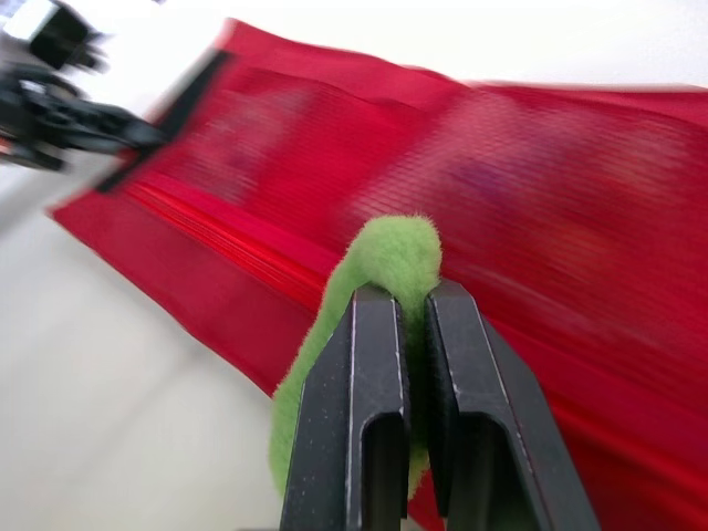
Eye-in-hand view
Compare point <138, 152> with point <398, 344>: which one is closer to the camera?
point <398, 344>
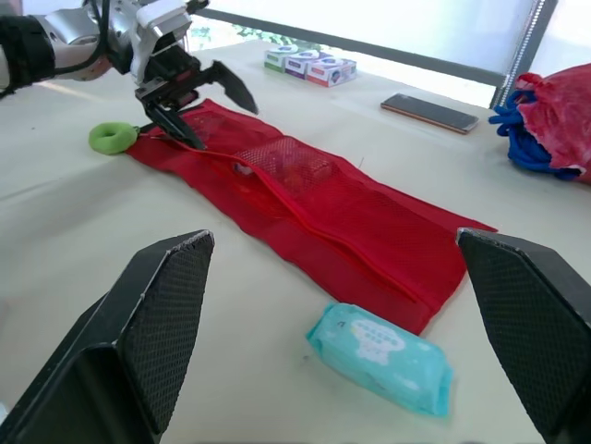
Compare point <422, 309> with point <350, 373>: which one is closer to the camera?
point <350, 373>
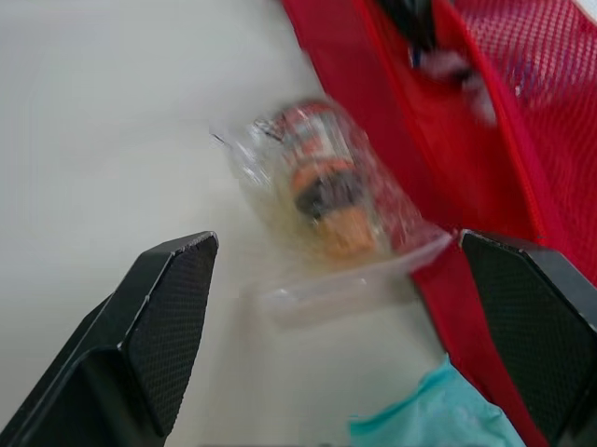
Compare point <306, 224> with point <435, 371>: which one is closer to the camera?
point <435, 371>
